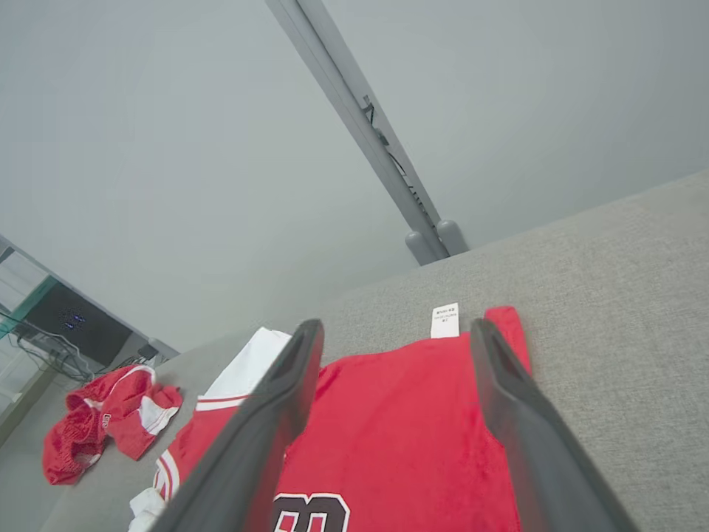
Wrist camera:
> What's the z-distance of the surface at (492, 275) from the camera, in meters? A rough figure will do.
~0.35 meters
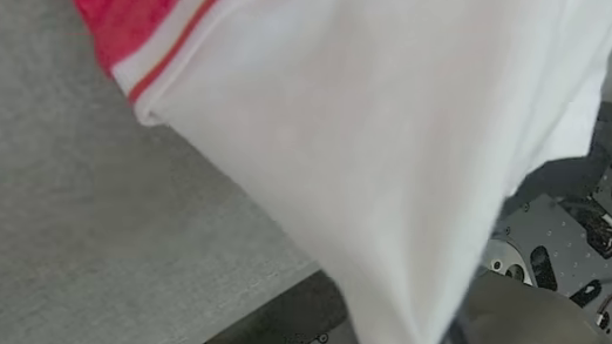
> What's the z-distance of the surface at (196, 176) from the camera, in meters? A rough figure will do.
~0.20 meters
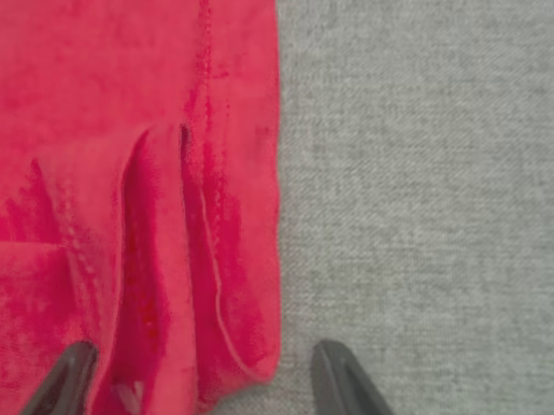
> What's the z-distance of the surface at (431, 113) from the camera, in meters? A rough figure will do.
~0.12 meters
